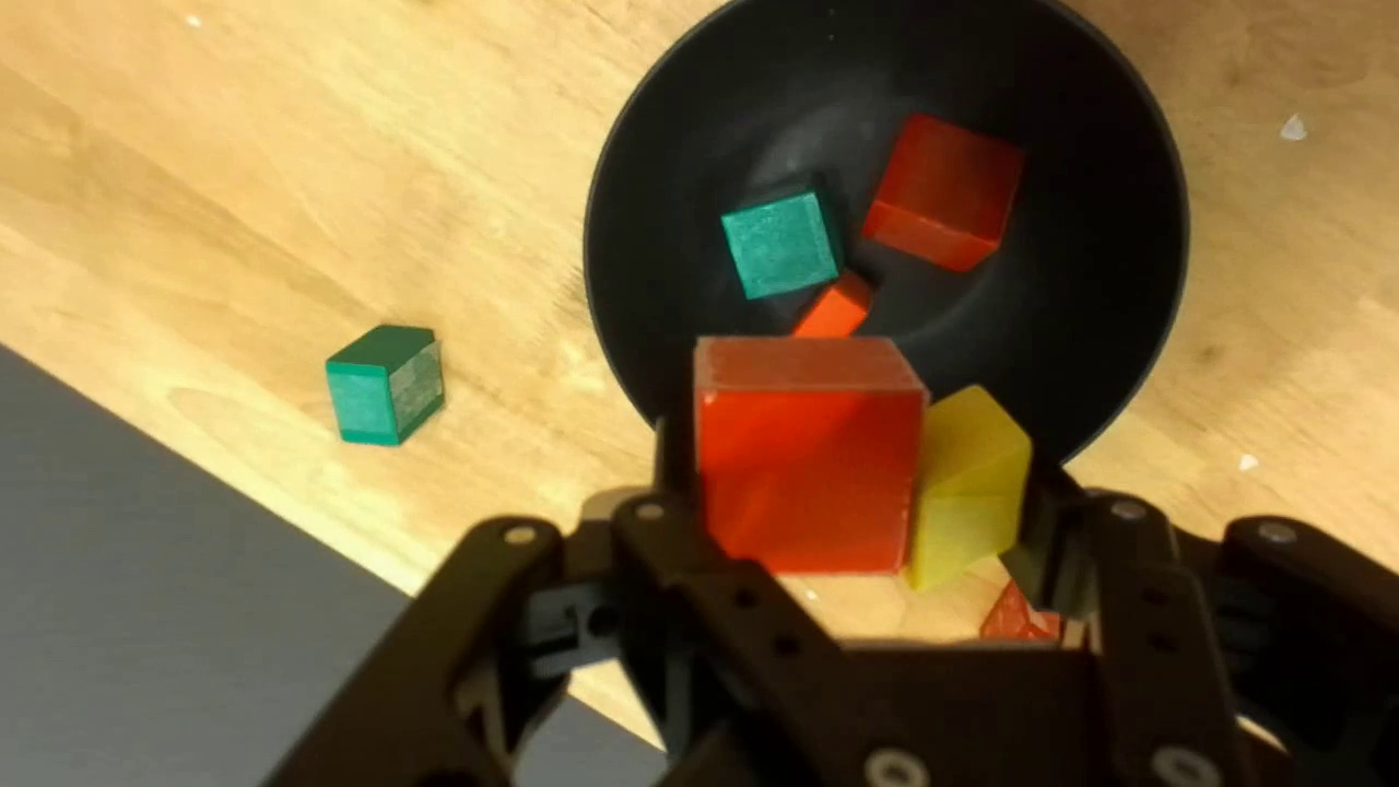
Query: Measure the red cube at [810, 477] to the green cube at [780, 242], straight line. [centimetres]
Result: Straight line: 16.1 centimetres.
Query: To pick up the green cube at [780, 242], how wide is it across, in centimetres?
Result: Approximately 3.7 centimetres.
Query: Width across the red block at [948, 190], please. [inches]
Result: Roughly 1.6 inches.
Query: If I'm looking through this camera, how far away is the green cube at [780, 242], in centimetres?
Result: I'd estimate 27.1 centimetres.
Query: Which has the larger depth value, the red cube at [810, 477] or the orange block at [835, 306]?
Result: I think the orange block.
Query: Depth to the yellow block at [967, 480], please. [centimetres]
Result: The yellow block at [967, 480] sits about 13.0 centimetres away.
